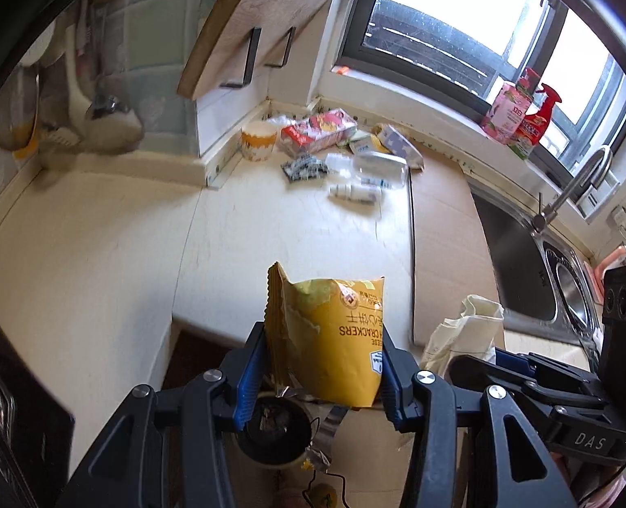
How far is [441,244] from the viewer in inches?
13.24

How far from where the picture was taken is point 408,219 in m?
0.362

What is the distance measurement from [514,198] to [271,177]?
711 millimetres

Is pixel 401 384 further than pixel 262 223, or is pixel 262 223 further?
pixel 262 223

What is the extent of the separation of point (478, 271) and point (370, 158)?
0.242 meters

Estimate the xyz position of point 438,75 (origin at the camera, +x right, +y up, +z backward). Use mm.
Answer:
(353, 518, -518)

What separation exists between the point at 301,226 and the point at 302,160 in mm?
132

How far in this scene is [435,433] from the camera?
4.4 cm

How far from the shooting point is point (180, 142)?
0.285 meters

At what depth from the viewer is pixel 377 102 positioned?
0.512 metres

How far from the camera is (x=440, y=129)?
0.523 meters

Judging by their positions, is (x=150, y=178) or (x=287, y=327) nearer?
(x=287, y=327)

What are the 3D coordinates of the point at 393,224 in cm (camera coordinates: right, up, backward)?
(11.5, 4.3, -34.8)

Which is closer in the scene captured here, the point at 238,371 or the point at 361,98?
the point at 238,371

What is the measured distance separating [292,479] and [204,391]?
0.928 meters

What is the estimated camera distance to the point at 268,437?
0.685 m

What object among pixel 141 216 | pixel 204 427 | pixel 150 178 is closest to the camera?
pixel 204 427

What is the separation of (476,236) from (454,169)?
237mm

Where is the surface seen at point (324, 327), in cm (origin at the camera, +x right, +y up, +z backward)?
(0.4, -2.5, -8.5)

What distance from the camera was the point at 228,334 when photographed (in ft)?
0.712

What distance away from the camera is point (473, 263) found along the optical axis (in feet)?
1.073

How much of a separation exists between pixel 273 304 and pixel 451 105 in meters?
0.751

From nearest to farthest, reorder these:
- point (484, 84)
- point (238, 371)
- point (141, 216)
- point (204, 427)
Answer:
point (204, 427) < point (238, 371) < point (141, 216) < point (484, 84)
